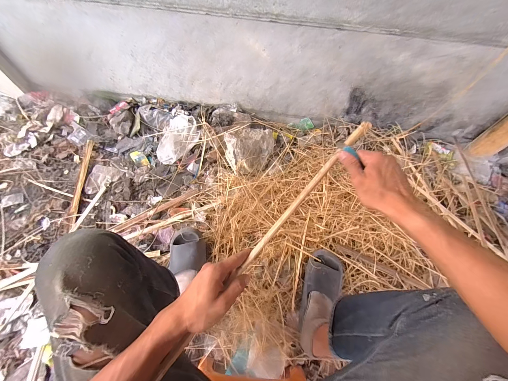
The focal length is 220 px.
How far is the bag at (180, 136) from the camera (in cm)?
102.5
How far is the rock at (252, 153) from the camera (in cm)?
95.6
